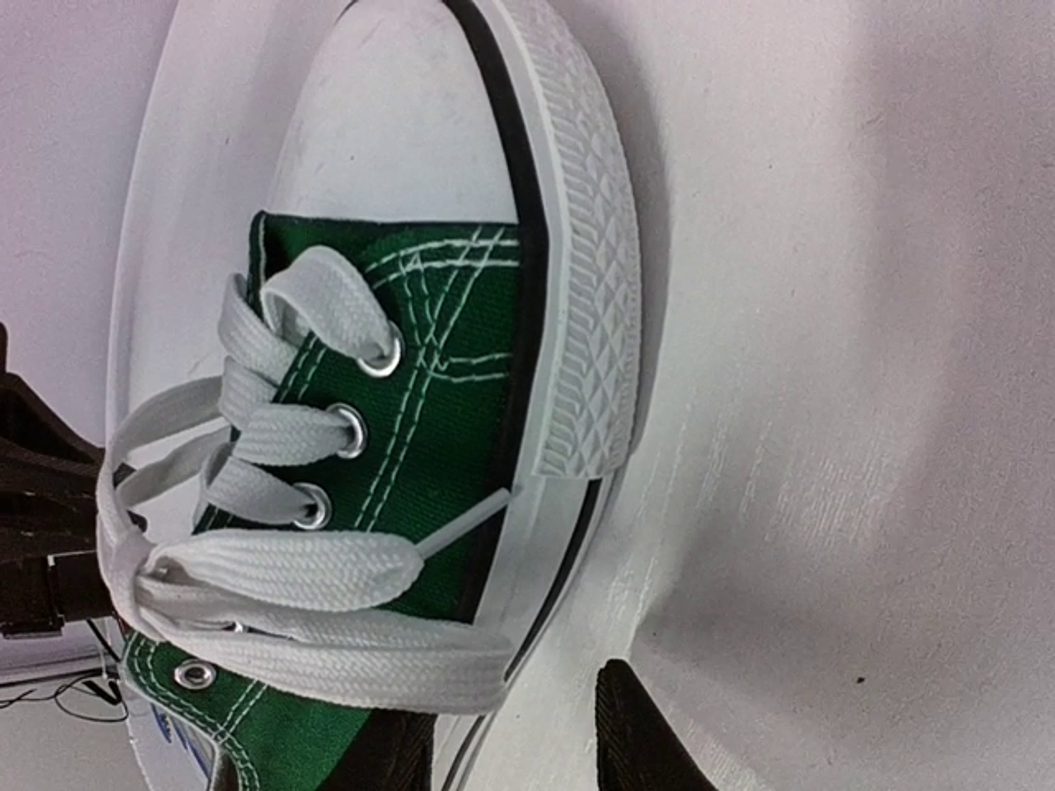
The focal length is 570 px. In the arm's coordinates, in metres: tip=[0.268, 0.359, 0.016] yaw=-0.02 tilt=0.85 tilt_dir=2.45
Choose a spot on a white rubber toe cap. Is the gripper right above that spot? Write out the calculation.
White rubber toe cap: at (393, 132)
Going straight down, the gripper lands at: (527, 680)
Offset right in the picture ≈ -0.007 m
Offset up in the picture ≈ 0.093 m
Picture right, in the arm's axes = (cos(yaw), sin(yaw)) = (cos(-0.02), sin(-0.02)) = (1.000, -0.020)
Picture up, in the arm's axes = (-sin(yaw), cos(yaw)) = (0.020, 1.000)
Move = offset right × picture right + offset up × picture up = -0.007 × (1.000, -0.020) + 0.093 × (0.020, 1.000) = (-0.005, 0.093) m
Target = tip + move = (0.268, 0.359) + (-0.005, 0.093) = (0.263, 0.452) m
Distance to move = √((-0.005)² + 0.093²) = 0.093 m
Lined up (within 0.02 m)? 0.093 ≥ 0.02, so no
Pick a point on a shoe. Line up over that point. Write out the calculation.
Shoe: at (404, 468)
Going straight down, the gripper lands at: (527, 680)
Offset right in the picture ≈ -0.012 m
Offset up in the picture ≈ 0.039 m
Picture right, in the arm's axes = (cos(yaw), sin(yaw)) = (cos(-0.02), sin(-0.02)) = (1.000, -0.020)
Picture up, in the arm's axes = (-sin(yaw), cos(yaw)) = (0.020, 1.000)
Move = offset right × picture right + offset up × picture up = -0.012 × (1.000, -0.020) + 0.039 × (0.020, 1.000) = (-0.011, 0.039) m
Target = tip + move = (0.268, 0.359) + (-0.011, 0.039) = (0.257, 0.398) m
Distance to move = √((-0.011)² + 0.039²) = 0.041 m
Lined up before moving (within 0.02 m)? 0.041 ≥ 0.02, so no
